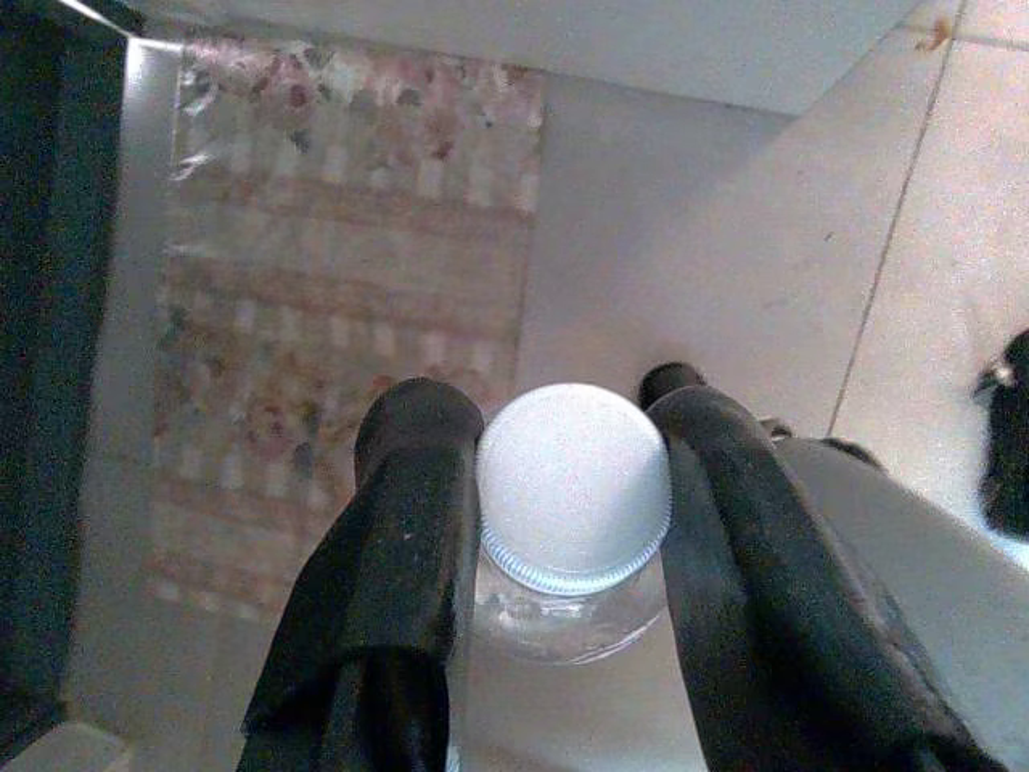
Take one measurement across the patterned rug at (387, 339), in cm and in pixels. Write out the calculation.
Actual size ≈ 39.0 cm
Opposite edges: (160, 319), (514, 351)
Size in pixels = √((514 - 160)² + (351 - 319)²) = 355 px
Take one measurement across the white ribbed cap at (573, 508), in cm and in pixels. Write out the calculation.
Actual size ≈ 2.8 cm
Opposite edges: (573, 385), (573, 594)
Size in pixels = 594 - 385 = 209 px
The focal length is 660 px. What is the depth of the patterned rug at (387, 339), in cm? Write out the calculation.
Distance from the camera = focal length × actual size / size in pixels = 660 × 39.0 / 355 = 72.5 cm
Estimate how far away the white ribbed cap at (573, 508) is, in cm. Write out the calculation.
Distance from the camera = focal length × actual size / size in pixels = 660 × 2.8 / 209 = 8.8 cm
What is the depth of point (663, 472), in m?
0.09
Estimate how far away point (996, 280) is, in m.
0.60
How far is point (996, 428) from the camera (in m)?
0.62
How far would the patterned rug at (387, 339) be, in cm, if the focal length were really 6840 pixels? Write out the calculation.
Distance from the camera = focal length × actual size / size in pixels = 6840 × 39.0 / 355 = 751.4 cm
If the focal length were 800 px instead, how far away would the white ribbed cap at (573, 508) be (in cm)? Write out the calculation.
Distance from the camera = focal length × actual size / size in pixels = 800 × 2.8 / 209 = 10.7 cm
